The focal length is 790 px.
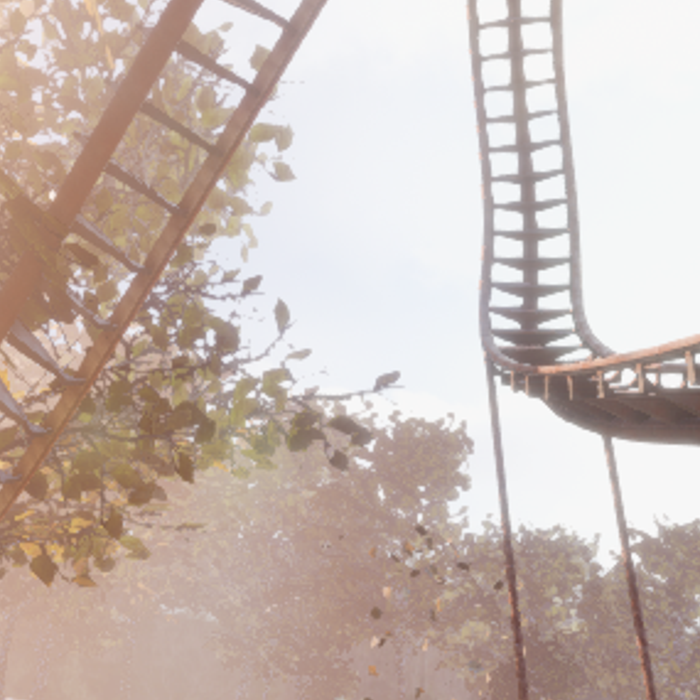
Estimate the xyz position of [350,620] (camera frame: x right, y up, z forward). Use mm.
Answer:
(-175, -20127, 62814)

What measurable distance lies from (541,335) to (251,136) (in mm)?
8017

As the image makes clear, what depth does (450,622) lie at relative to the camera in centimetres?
6242

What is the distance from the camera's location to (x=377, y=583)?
6163cm

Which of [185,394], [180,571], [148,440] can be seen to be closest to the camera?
[148,440]

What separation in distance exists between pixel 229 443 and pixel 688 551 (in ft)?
184

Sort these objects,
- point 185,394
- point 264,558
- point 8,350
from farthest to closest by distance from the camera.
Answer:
point 264,558 → point 8,350 → point 185,394

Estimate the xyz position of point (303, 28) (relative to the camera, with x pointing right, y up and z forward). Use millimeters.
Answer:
(-606, 4147, 9621)

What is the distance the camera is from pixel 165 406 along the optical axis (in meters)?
12.0

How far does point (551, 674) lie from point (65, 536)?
128ft

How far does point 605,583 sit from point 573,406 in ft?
194

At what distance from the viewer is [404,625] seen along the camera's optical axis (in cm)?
6028

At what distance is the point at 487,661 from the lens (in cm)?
7120

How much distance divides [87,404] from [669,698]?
68.9 meters

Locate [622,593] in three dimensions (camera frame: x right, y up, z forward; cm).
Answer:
(2178, -1904, 6706)

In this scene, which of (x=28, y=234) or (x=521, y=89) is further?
(x=521, y=89)

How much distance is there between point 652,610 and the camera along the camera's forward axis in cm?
6673

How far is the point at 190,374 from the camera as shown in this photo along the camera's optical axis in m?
13.7

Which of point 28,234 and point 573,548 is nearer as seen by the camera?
point 28,234

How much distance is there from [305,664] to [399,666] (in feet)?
59.9

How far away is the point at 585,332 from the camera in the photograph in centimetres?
1706

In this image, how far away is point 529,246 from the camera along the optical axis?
2043 centimetres

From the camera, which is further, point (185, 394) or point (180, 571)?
point (180, 571)
